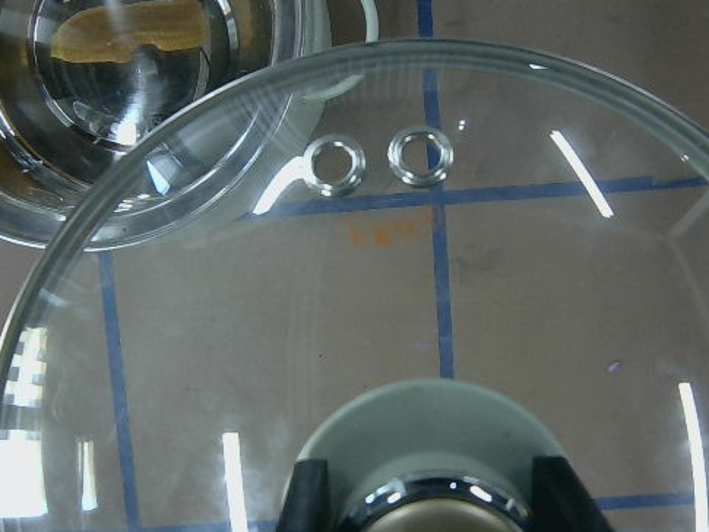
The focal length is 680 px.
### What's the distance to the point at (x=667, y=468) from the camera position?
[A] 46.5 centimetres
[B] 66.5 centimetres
[A]

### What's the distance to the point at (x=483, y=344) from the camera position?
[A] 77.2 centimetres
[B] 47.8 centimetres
[B]

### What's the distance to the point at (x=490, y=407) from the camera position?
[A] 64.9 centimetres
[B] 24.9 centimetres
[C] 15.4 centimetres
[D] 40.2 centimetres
[C]

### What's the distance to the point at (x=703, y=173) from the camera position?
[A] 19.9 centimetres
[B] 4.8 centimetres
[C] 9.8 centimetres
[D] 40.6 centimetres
[A]

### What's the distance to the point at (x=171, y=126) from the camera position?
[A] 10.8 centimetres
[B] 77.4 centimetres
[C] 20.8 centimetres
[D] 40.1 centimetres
[C]

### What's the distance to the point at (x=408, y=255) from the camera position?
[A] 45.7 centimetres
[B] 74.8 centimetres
[A]

